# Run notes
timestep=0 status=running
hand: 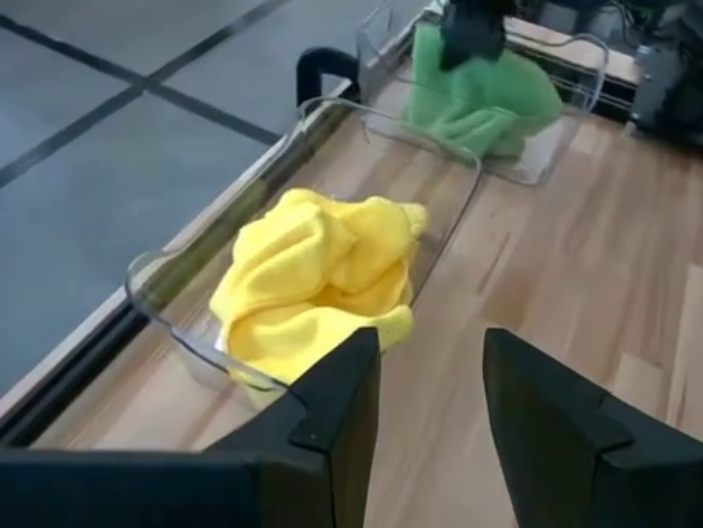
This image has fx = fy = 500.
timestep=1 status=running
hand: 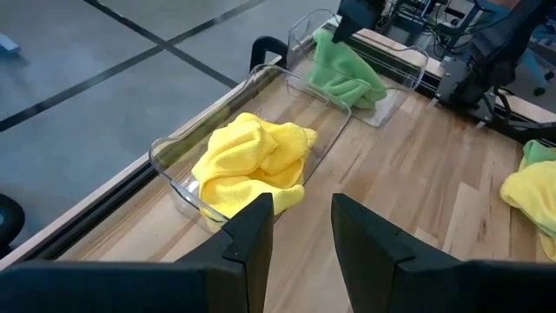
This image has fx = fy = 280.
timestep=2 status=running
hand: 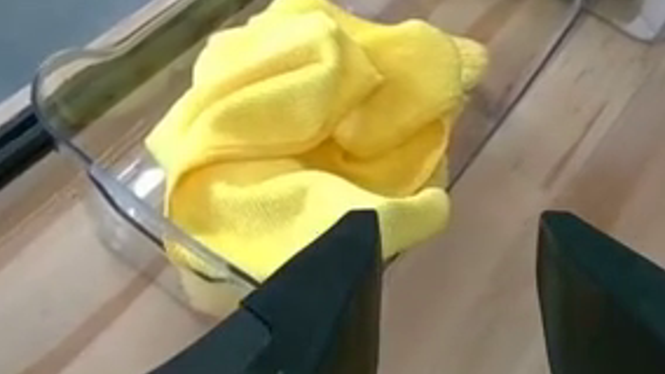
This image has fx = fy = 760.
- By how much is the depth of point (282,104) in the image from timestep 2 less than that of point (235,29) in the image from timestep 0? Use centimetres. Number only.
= 210.6
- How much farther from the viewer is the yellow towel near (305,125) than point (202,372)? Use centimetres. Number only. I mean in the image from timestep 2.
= 28.7
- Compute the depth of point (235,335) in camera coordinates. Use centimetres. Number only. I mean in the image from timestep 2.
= 7.1
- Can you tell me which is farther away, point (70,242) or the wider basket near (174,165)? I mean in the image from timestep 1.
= wider basket near (174,165)
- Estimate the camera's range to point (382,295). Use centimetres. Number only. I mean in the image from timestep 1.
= 6.6
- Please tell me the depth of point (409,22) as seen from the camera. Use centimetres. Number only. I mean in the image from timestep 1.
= 247.7
